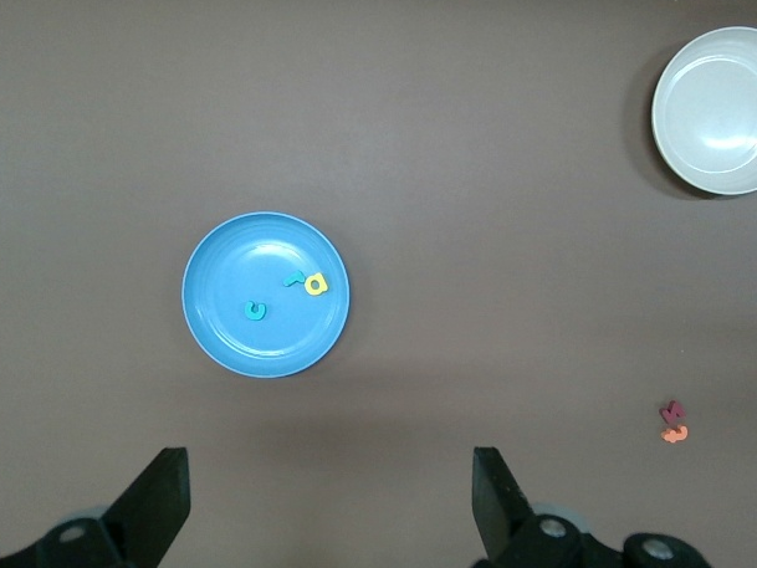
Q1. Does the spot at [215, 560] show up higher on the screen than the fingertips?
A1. no

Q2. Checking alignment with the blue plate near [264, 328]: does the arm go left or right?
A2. left

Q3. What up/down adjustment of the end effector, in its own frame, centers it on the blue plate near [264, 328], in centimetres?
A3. 4.0 cm down

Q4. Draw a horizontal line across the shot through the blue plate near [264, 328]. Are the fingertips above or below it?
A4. below

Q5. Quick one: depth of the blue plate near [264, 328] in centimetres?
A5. around 58.7 cm

